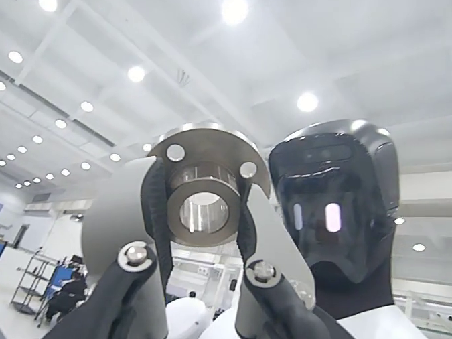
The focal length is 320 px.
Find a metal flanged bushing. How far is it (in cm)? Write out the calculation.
Pixel: (211, 163)
Opposite edges: (199, 124), (229, 240)
Apparent size = √((229 − 199)² + (240 − 124)²) = 120 px
Actual size ≈ 4.9 cm
Distance = focal length × actual size / apparent size = 320 × 4.9 / 120 = 13.1 cm
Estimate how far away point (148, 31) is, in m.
5.03
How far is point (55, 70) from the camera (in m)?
6.55
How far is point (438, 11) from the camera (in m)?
3.81
